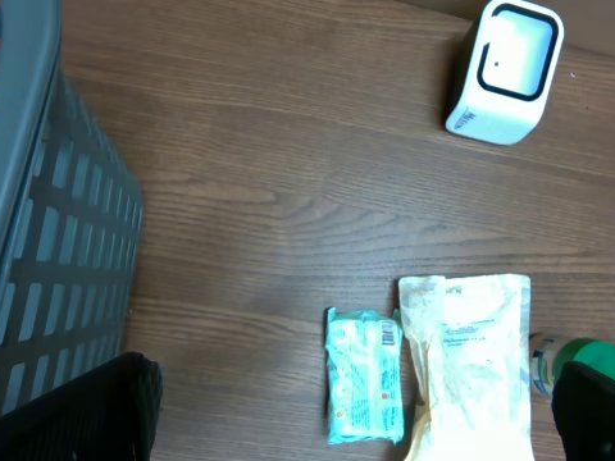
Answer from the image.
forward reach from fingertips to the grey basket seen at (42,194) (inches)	4.0
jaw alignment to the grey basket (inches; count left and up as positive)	5.5, 0.2
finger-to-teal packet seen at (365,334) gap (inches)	12.4
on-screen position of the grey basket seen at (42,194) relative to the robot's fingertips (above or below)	above
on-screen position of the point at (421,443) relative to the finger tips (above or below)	below
